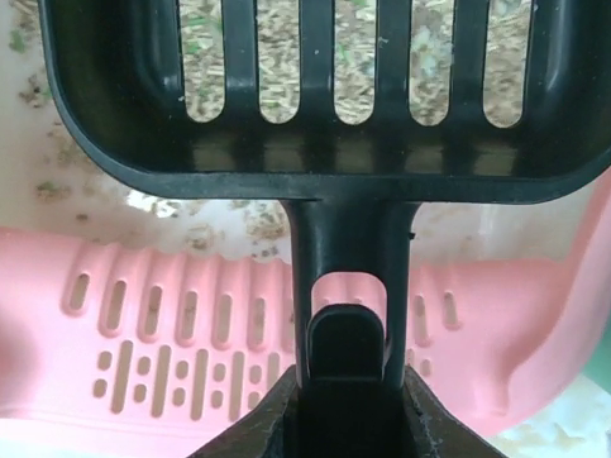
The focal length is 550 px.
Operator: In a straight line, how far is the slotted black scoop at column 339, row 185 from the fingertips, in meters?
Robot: Distance is 0.066m.
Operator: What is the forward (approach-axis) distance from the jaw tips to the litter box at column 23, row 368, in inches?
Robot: 0.6in forward.
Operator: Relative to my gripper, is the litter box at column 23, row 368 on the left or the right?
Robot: My answer: left.
